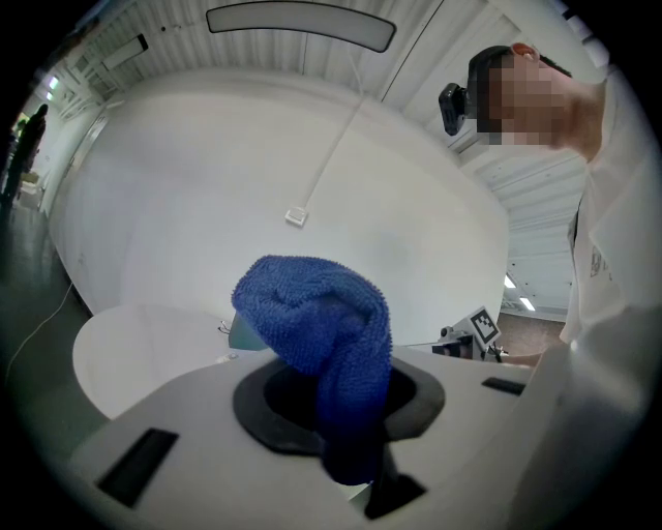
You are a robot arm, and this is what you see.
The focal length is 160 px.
The distance between the lens and the point at (292, 126) is 76.0 cm.
From where the picture was taken, the point at (454, 153) is about 101.0 cm away.
Seen from the camera, the point at (368, 251) lies further off than the point at (240, 251) by about 11.3 cm.
